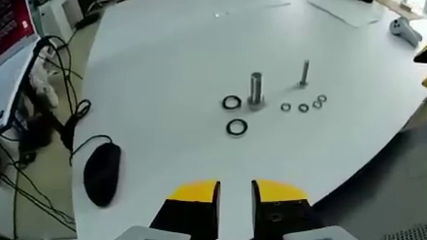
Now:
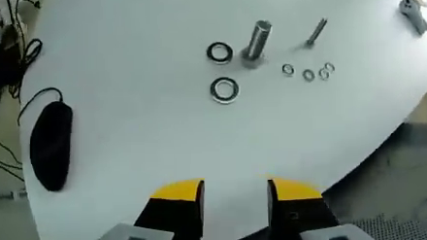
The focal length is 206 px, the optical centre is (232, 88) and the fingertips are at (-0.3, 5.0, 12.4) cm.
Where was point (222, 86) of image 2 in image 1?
[235, 125]
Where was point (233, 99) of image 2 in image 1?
[244, 133]
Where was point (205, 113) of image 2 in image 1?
[222, 146]
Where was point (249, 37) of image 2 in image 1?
[250, 87]
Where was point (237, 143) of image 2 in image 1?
[249, 164]
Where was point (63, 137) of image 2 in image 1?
[113, 166]
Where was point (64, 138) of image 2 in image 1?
[113, 167]
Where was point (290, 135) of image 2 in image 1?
[292, 155]
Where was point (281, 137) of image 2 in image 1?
[285, 157]
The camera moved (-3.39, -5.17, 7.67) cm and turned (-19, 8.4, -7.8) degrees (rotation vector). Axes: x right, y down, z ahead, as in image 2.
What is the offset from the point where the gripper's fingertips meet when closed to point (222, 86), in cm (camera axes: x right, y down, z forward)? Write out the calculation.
Match in image 1: (235, 125)
Lens distortion: small
Corrected for the turn = (235, 125) rotated by (19, -8.4, 7.8) degrees = (204, 54)
Shift in y = 54 - 86 = -32 px
Pixels from centre = 54 - 88 = -34 px
Depth = (focal length * move down - pixels from centre * move ahead) / shift = (206 * (-5.17) - (-34) * 7.67) / (-32) = (-1065.02 - (-260.78)) / (-32) = -804.24 / (-32) = 25.1 cm
Right of the camera ≈ -1.2 cm
Down from the camera ≈ -0.4 cm
Offset = (right, down, depth) - fingertips = (-1.2, -0.4, 25.1) - (-0.3, 5.0, 12.4) = (-0.9, -5.4, 12.7) cm
Between the fingers? no
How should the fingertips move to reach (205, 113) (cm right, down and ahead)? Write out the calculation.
Match in image 1: (222, 146)
Lens distortion: small
Corrected for the turn = (222, 146) rotated by (19, -8.4, 7.8) degrees = (189, 73)
Shift in y = 73 - 113 = -40 px
Pixels from centre = 73 - 88 = -15 px
Depth = (focal length * move down - pixels from centre * move ahead) / shift = (206 * (-5.17) - (-15) * 7.67) / (-40) = (-1065.02 - (-115.05)) / (-40) = -949.97 / (-40) = 23.7 cm
Right of the camera = (x - centre x) * depth / focal length = (205 - 232) * 23.7 / 206 = -3.1 cm
Down from the camera = (y - centre y) * depth / focal length = (113 - 88) * 23.7 / 206 = 2.9 cm
Offset = (right, down, depth) - fingertips = (-3.1, 2.9, 23.7) - (-0.3, 5.0, 12.4) = (-2.8, -2.1, 11.3) cm
Between the fingers? no
